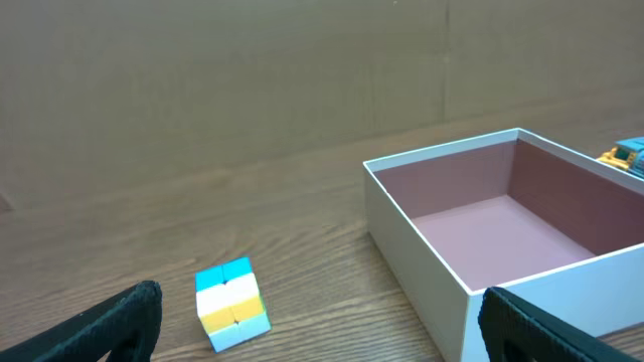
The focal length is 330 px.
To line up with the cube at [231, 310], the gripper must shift left.
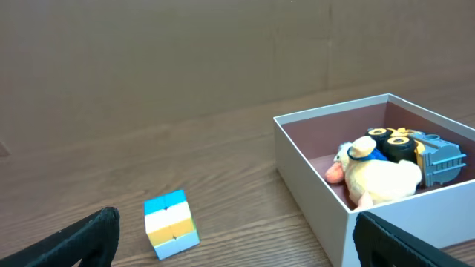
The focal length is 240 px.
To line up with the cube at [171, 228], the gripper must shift left.
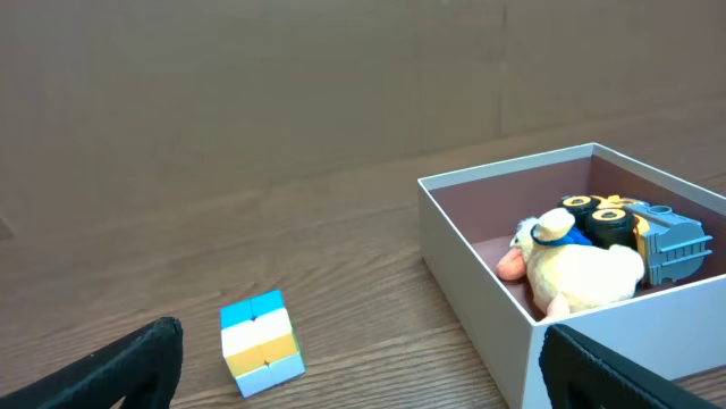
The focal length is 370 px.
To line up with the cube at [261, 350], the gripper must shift left.
